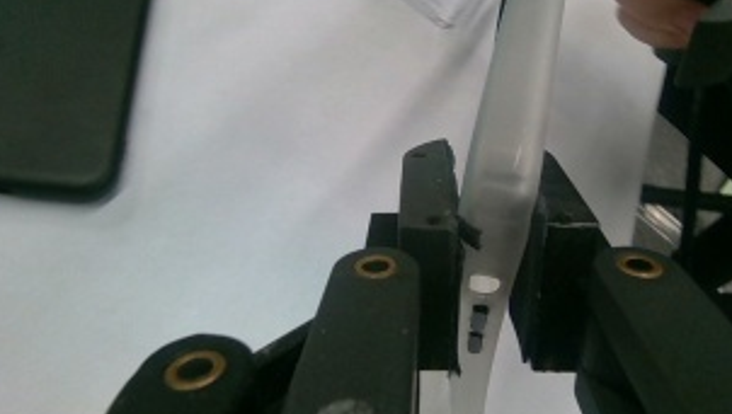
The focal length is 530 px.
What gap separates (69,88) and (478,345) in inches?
7.16

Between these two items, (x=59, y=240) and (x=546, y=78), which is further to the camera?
(x=59, y=240)

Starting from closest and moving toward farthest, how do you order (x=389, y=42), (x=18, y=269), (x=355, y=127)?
(x=18, y=269)
(x=355, y=127)
(x=389, y=42)

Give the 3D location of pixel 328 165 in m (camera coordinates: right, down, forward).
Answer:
(-0.017, -0.019, 0.248)

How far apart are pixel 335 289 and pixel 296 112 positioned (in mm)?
193

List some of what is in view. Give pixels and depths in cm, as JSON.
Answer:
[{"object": "case", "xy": [507, 168], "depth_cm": 7.9}]

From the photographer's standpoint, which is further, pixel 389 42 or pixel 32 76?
pixel 389 42

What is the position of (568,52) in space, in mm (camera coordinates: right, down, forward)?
(150, -115, 371)

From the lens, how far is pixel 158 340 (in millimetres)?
191

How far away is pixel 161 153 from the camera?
21.9 centimetres

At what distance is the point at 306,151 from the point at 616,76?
27.1 cm

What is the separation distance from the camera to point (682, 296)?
0.064m

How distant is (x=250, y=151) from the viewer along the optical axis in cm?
23.6

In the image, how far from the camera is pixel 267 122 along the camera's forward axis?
0.805 ft

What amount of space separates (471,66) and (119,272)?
22.6 centimetres

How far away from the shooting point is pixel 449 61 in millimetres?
313

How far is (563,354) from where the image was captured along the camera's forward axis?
82mm

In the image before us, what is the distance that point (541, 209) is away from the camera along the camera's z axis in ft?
0.257
